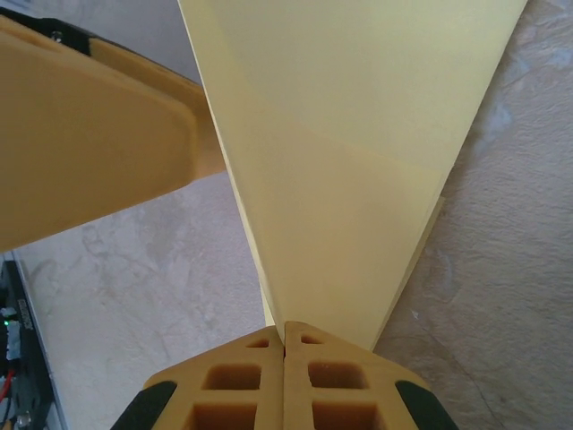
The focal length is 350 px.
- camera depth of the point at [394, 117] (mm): 91
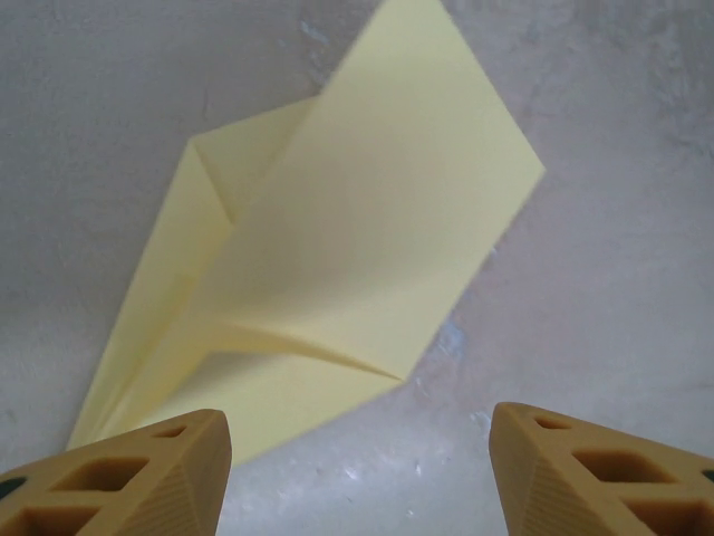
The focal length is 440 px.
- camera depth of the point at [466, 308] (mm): 185
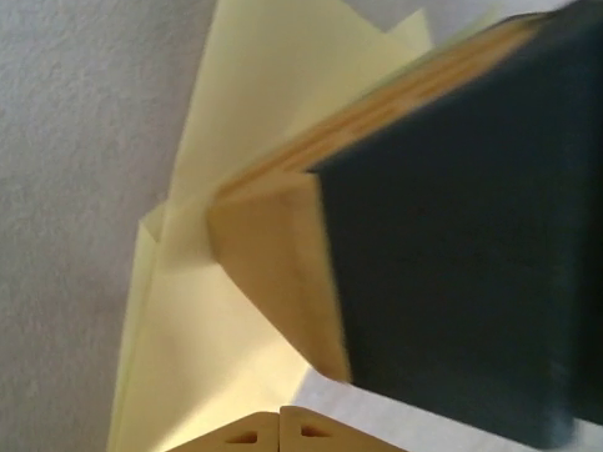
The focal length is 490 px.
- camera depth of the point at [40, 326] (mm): 80
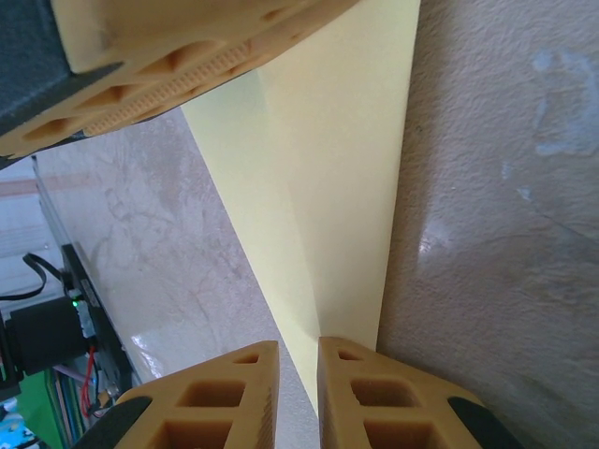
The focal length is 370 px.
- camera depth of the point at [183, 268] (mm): 168
